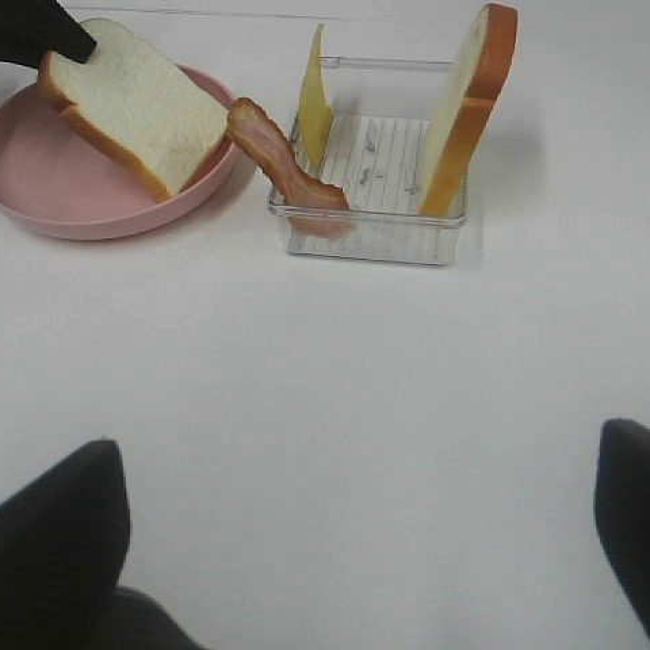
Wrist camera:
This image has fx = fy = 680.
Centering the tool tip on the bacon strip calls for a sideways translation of 2in left.
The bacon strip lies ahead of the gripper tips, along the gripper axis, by 14in.
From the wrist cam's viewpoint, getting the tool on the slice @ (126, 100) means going up.
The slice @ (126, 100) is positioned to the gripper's left.
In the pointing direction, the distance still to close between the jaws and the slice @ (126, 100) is 17in.
